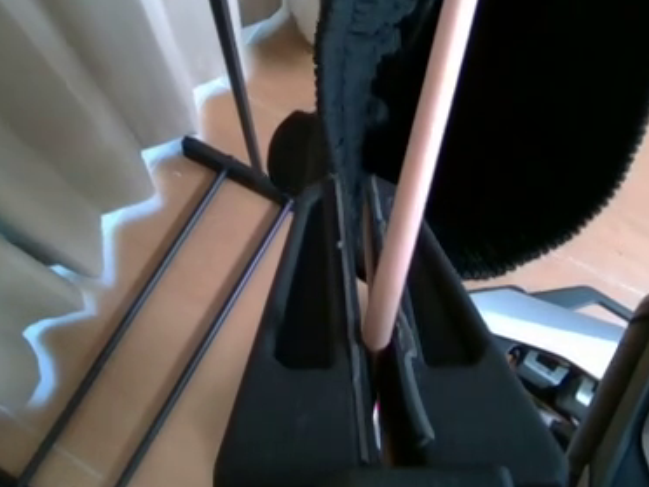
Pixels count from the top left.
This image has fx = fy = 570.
If you measured from the camera, would the surface at (170, 203) or the surface at (177, 16) be closer? Answer: The surface at (177, 16).
Okay, the surface at (241, 175) versus the surface at (126, 2): which one's closer to the camera? Answer: The surface at (126, 2).
What's the camera's distance to the surface at (143, 53)? (Unit: centimeters) Answer: 91.2 centimeters.
